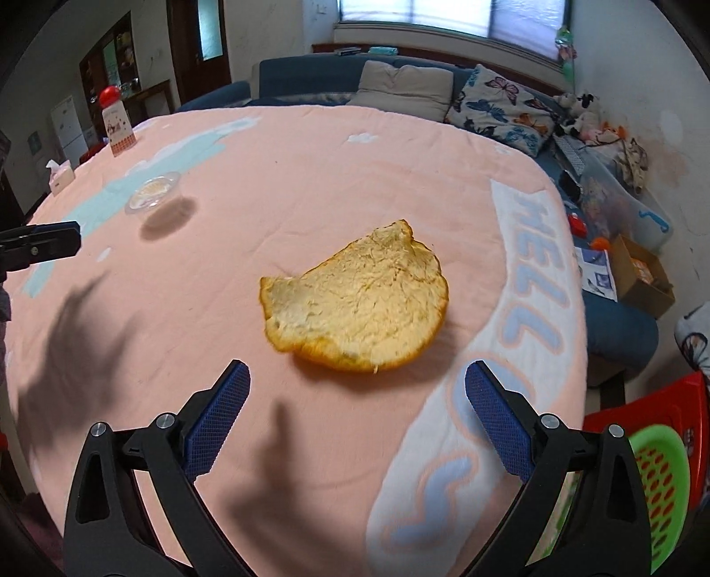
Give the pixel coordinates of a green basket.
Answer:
(661, 484)

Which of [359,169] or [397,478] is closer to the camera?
[397,478]

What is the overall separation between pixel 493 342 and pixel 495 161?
28.4 centimetres

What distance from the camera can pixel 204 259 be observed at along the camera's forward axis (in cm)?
19.1

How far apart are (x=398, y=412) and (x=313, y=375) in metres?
0.05

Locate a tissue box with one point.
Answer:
(60, 175)

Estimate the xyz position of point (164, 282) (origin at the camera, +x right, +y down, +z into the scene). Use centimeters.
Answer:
(-15.2, -0.3, 17.7)

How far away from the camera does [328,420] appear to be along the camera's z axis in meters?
0.12

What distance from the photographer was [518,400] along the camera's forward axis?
0.08 m

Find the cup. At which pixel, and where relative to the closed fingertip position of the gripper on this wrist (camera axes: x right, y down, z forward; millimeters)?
[153, 191], offset (-210, -133, 80)

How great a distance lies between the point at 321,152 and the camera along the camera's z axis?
306 millimetres

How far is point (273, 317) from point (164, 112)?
3521mm

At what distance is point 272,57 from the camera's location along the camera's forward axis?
1.52 metres

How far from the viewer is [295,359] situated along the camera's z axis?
5.72 inches

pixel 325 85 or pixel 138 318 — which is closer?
pixel 138 318

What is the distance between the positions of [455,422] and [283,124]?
18.29 inches

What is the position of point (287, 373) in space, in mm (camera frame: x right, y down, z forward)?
(-38, 47, 140)

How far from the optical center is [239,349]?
0.482 feet

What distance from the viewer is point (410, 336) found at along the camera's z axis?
4.79 inches

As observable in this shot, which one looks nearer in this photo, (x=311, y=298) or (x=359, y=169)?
(x=311, y=298)
